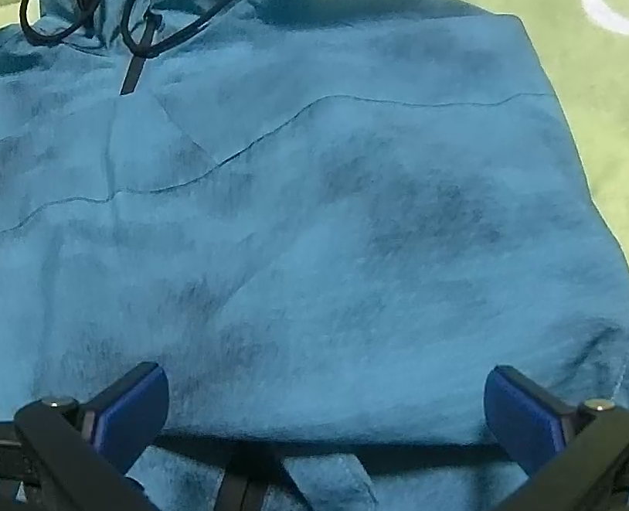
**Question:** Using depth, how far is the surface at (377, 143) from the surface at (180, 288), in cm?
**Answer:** 12.0 cm.

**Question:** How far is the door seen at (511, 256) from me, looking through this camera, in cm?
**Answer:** Door not visible.

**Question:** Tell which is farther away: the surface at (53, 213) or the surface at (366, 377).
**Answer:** The surface at (53, 213).

